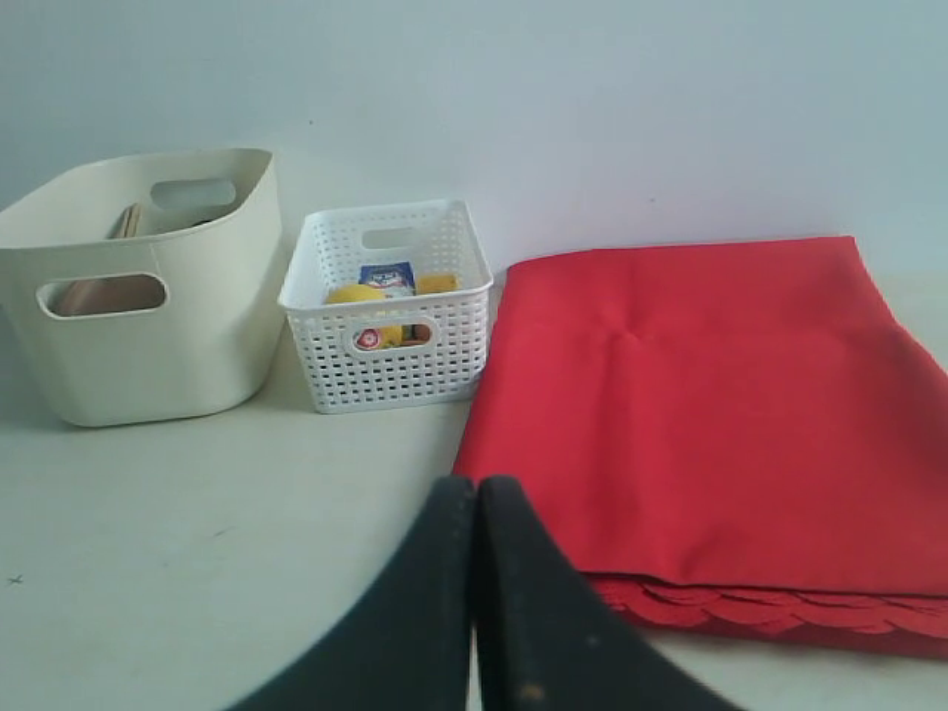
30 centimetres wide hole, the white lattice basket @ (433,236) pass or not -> yes
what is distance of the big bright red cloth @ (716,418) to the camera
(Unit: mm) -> 478 millimetres
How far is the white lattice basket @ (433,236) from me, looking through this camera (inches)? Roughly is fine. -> 26 inches
